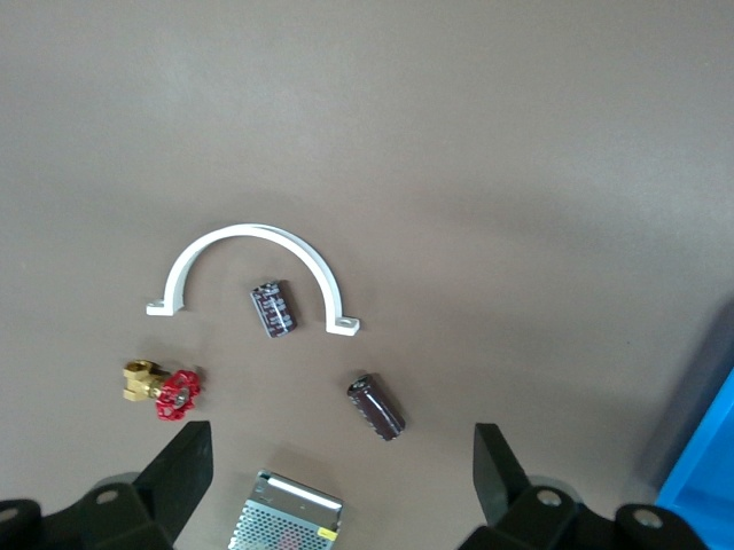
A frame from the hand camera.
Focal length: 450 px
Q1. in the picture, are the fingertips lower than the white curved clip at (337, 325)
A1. yep

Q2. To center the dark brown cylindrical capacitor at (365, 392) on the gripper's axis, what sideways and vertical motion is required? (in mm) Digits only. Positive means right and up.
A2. 5, -68

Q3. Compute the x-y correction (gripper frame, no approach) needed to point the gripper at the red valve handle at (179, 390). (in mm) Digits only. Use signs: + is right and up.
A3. -174, -67

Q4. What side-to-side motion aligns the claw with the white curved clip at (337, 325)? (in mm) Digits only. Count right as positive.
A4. -20

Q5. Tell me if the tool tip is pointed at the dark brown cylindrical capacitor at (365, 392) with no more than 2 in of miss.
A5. nope

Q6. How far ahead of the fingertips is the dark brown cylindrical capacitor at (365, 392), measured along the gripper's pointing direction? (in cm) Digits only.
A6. 25.6

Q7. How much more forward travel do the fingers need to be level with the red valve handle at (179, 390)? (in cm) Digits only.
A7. 25.6

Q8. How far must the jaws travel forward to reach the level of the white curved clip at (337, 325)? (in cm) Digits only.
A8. 24.2

